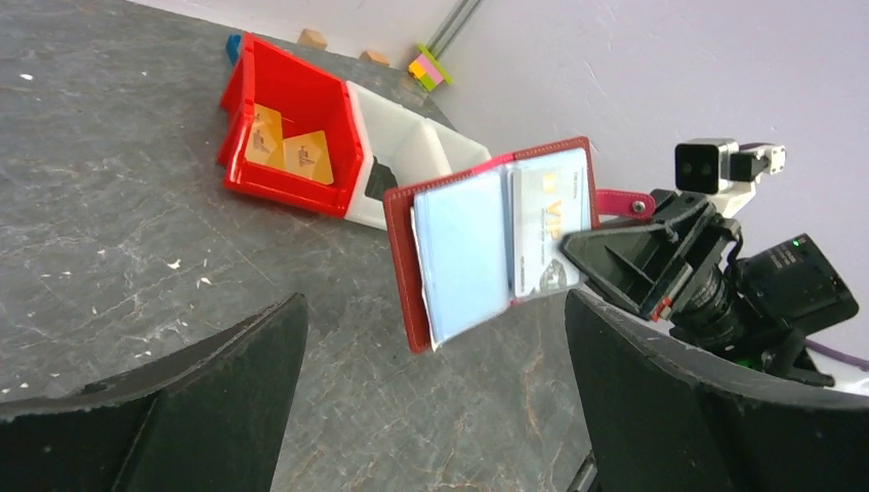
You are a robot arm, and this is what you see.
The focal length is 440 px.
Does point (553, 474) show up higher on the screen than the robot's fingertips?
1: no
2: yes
1
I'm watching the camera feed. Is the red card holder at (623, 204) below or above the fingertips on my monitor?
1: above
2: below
1
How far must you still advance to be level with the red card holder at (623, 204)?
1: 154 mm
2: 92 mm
1
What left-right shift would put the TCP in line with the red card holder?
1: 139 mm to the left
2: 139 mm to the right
2
